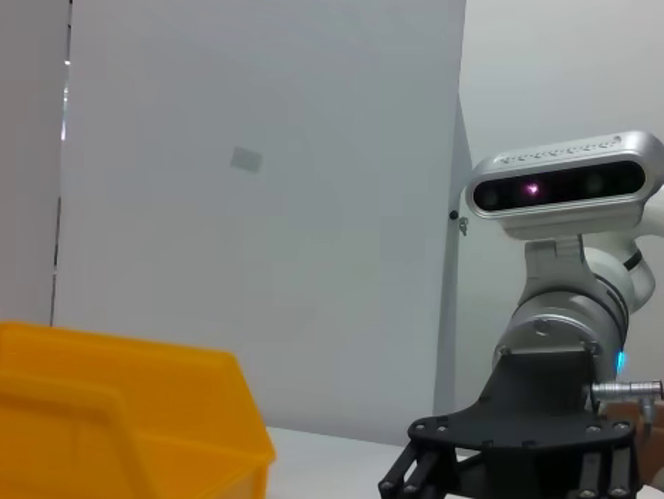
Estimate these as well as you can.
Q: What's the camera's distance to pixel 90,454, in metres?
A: 0.435 m
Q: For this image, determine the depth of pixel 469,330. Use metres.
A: 2.524 m
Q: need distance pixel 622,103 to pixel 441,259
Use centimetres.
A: 172.9 cm
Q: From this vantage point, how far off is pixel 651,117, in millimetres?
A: 2393 mm
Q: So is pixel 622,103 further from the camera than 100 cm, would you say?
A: yes
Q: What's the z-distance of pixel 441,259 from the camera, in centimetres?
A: 84.9 cm
